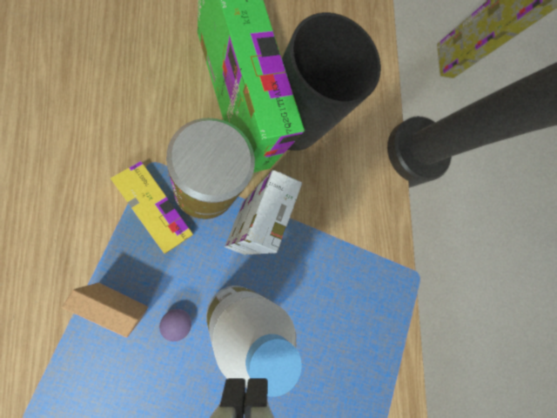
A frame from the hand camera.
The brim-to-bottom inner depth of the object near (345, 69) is 13 centimeters.
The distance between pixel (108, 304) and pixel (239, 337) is 12 centimeters.
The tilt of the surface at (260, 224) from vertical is 90°.
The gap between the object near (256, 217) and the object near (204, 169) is 1 centimeter.
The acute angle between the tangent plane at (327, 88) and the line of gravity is 1°.
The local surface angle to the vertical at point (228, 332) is 26°.
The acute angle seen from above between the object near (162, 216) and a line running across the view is 54°.
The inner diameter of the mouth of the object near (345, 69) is 8 centimeters.
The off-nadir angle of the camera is 18°.
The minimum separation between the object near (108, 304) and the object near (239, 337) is 6 centimeters.
